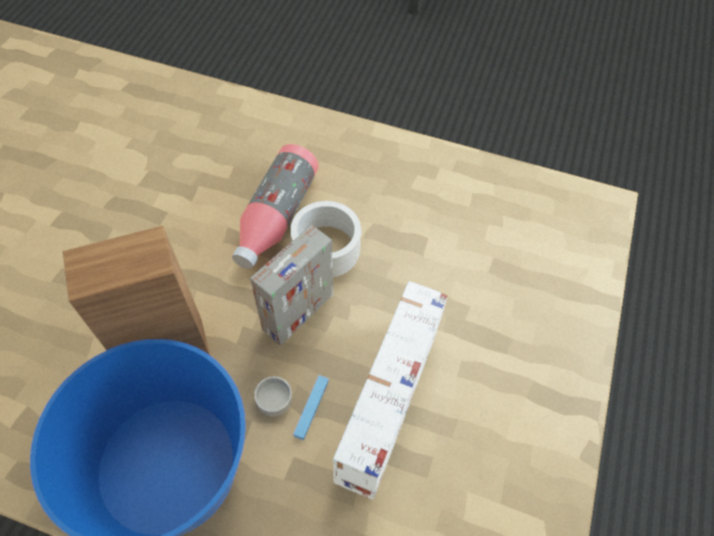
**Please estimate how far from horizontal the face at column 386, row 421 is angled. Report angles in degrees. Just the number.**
0

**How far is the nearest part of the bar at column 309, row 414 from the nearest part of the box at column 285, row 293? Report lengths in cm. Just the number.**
6.5

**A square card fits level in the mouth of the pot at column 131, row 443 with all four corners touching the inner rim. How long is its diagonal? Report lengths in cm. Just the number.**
19.4

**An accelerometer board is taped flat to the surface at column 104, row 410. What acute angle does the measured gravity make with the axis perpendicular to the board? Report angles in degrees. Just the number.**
78

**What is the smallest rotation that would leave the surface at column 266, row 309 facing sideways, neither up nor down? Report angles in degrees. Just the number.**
0

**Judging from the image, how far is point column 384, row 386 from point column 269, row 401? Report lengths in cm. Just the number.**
16.3

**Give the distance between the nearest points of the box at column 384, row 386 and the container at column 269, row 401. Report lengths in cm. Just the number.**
8.2

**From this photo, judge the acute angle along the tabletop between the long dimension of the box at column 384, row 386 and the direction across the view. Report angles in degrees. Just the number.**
68

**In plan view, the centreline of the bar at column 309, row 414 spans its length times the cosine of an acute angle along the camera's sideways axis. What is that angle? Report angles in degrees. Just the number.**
69

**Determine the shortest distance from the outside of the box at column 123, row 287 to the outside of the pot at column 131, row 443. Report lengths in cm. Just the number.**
0.8

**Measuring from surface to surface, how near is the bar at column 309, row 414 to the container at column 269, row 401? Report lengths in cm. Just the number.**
1.8

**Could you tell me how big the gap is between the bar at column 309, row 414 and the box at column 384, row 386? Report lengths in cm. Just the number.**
5.1

